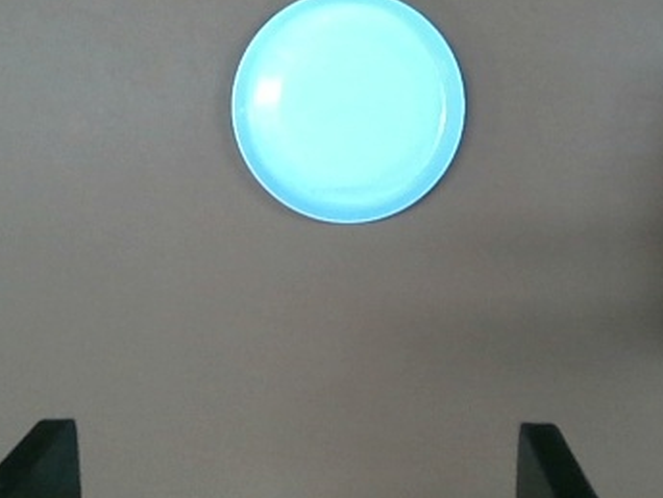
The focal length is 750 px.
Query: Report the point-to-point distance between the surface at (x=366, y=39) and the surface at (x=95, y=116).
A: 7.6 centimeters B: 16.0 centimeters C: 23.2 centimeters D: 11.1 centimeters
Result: C
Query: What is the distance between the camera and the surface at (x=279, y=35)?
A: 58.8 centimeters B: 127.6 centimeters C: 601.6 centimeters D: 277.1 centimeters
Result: A
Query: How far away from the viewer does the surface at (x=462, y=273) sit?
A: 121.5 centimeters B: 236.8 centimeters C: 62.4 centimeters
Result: C
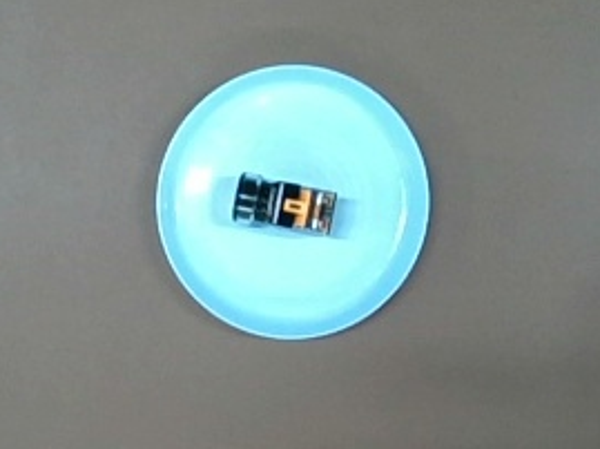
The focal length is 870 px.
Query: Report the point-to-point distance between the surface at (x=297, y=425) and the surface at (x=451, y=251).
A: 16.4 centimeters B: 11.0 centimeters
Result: A
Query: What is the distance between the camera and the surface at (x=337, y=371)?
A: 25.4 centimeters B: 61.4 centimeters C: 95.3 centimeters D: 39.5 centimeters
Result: B
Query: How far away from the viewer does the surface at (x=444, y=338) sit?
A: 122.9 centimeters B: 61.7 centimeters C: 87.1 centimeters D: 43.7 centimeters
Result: B
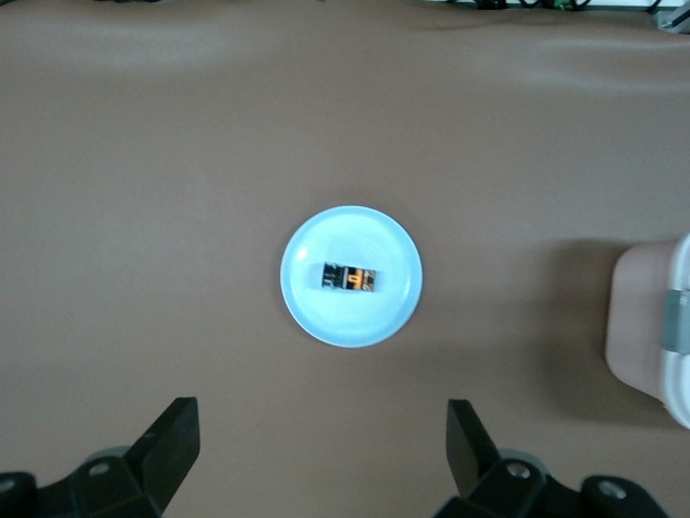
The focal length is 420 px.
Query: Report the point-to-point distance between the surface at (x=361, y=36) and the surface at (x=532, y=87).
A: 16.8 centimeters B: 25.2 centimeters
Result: B
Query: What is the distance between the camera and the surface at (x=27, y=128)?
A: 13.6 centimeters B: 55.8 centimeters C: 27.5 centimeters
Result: B
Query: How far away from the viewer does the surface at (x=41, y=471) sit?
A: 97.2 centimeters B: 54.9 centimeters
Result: B
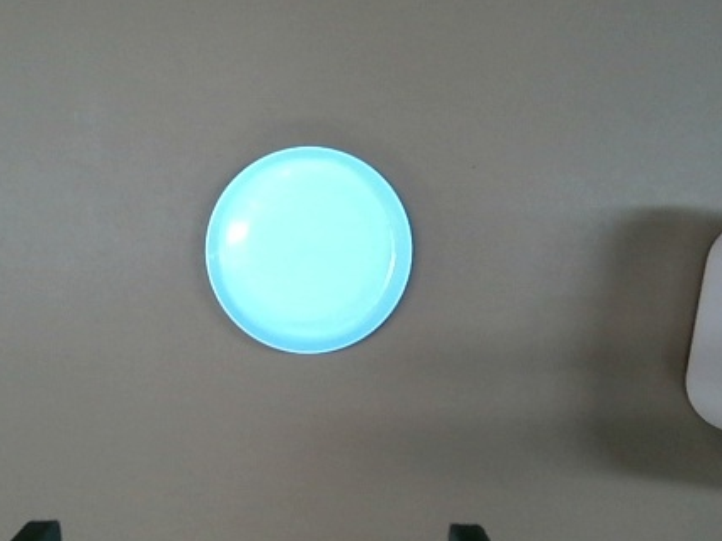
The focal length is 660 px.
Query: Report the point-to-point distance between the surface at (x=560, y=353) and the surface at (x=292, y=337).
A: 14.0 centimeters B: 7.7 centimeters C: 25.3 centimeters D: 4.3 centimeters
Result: C
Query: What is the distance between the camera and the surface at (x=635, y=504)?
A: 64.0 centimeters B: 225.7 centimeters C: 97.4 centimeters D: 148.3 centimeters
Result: A
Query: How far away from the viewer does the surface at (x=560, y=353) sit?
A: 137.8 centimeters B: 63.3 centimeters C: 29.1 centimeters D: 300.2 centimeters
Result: B
